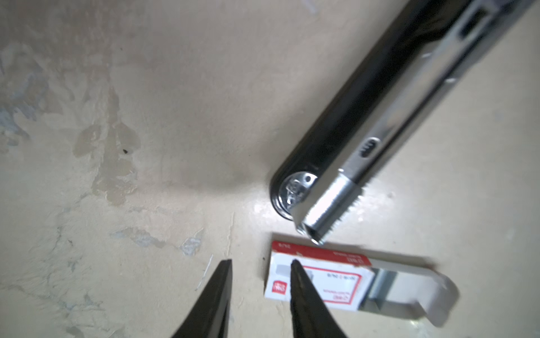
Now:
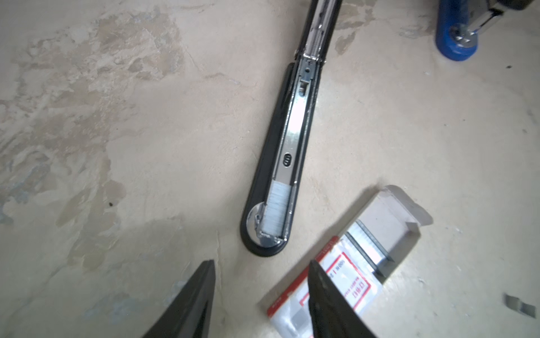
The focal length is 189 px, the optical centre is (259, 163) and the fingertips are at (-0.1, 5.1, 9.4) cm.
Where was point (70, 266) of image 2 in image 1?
[96, 196]
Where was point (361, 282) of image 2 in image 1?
[347, 297]
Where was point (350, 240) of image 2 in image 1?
[374, 274]
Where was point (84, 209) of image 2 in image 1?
[98, 148]
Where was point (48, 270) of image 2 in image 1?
[77, 192]
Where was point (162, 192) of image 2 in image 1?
[181, 156]
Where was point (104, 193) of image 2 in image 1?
[117, 137]
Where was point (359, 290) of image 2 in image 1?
[341, 298]
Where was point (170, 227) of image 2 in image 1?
[187, 193]
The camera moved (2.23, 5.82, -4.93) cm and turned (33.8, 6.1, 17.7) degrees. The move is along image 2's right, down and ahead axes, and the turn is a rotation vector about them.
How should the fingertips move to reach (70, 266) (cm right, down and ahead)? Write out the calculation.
Match in image 1: (96, 196)
Lens distortion: small
Corrected for the turn = (96, 196) rotated by (-33.8, -6.1, -17.7) degrees = (4, 466)
Shift in y = 466 - 266 = 200 px
Pixels from centre = 466 - 163 = 303 px
Depth = (focal length · move down - pixels from centre · move ahead) / shift = (189 · 5.82 - 303 · (-4.93)) / 200 = (1099.98 - (-1493.79)) / 200 = 2593.77 / 200 = 13.0 cm
Right of the camera ≈ -13.0 cm
Down from the camera ≈ 6.7 cm
Offset = (right, down, depth) - fingertips = (-13.0, 6.7, 13.0) - (-0.1, 5.1, 9.4) = (-12.9, 1.6, 3.6) cm
Between the fingers? no
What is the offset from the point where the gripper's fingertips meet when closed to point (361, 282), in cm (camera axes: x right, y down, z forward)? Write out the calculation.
Match in image 1: (347, 297)
Lens distortion: small
Corrected for the turn = (347, 297) rotated by (-33.8, -6.1, -17.7) degrees = (489, 515)
Shift in y = 515 - 282 = 233 px
Pixels from centre = 515 - 163 = 352 px
Depth = (focal length · move down - pixels from centre · move ahead) / shift = (189 · 5.82 - 352 · (-4.93)) / 233 = (1099.98 - (-1735.36)) / 233 = 2835.34 / 233 = 12.2 cm
Right of the camera ≈ 6.7 cm
Down from the camera ≈ 7.2 cm
Offset = (right, down, depth) - fingertips = (6.7, 7.2, 12.2) - (-0.1, 5.1, 9.4) = (6.8, 2.1, 2.8) cm
Between the fingers? no
